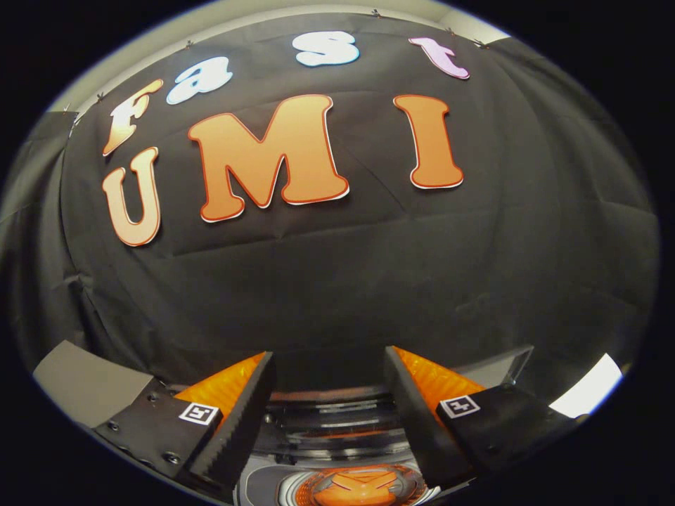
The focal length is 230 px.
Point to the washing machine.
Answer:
(82, 383)

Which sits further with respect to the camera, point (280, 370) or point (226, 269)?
point (280, 370)

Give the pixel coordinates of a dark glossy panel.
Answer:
[335,418]

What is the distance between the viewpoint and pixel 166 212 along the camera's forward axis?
0.480 m

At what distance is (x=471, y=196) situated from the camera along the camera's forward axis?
524 mm

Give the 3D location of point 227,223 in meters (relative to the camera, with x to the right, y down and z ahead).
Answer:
(-0.258, -0.081, 0.496)

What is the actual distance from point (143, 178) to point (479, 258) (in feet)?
3.284

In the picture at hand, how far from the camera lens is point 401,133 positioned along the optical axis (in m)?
0.473

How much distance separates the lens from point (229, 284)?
54.3cm

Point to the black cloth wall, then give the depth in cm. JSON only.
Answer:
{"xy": [328, 295], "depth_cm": 56.1}

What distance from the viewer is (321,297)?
0.561 metres

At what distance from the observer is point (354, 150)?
0.473 meters

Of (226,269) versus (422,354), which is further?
(422,354)

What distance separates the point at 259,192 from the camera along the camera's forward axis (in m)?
0.477

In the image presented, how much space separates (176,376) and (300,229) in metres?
0.912

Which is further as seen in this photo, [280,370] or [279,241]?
[280,370]

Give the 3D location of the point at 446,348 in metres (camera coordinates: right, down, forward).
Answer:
(0.377, 0.370, 0.663)

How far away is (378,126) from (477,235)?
0.415 m

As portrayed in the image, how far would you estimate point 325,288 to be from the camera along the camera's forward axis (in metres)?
0.554

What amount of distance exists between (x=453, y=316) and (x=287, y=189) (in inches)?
24.46
